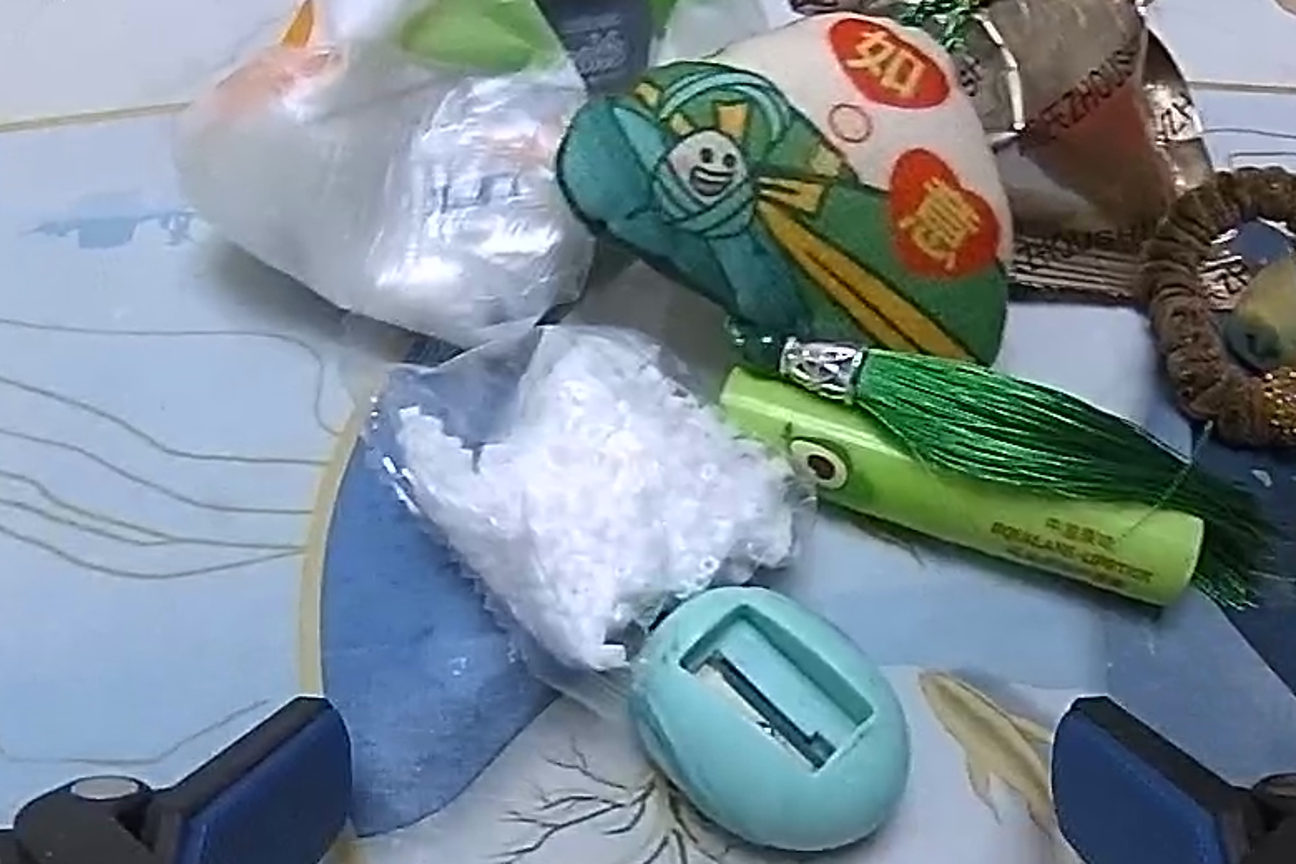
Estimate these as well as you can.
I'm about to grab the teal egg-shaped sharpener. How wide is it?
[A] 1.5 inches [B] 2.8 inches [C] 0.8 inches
[A]
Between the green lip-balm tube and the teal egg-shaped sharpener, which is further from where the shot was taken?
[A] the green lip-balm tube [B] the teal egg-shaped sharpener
[A]
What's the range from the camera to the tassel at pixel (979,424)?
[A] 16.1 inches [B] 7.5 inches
[B]
